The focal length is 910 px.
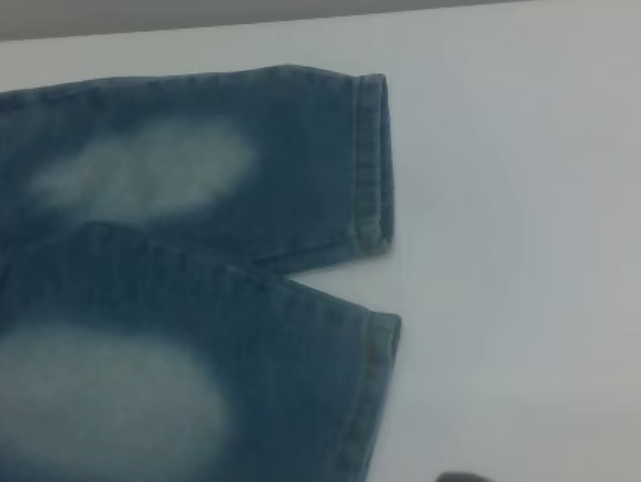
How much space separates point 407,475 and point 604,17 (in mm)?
397

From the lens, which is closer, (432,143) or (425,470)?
(425,470)

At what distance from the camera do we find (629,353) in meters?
0.50

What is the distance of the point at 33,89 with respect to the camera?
71.4cm

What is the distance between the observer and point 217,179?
2.054ft

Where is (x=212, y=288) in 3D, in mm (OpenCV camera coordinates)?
(-65, 29, 553)

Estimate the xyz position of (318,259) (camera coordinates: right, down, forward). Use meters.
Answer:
(-0.001, 0.012, 0.570)

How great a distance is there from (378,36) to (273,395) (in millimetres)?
331

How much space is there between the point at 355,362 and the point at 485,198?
0.487 feet

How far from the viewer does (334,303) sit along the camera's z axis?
0.54m

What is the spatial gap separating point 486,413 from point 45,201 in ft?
1.10

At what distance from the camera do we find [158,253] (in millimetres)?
575

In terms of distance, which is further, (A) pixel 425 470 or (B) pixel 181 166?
(B) pixel 181 166

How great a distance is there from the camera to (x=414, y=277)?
0.55 m

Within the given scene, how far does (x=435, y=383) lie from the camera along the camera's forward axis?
50.2 cm

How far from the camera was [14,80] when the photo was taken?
0.76 metres

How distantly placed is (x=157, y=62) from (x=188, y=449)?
0.38 m

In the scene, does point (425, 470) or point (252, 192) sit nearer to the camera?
point (425, 470)

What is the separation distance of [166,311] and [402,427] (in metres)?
0.16

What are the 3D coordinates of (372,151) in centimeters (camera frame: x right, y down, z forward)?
(3.5, -6.0, 62.7)

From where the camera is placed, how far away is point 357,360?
1.680 feet
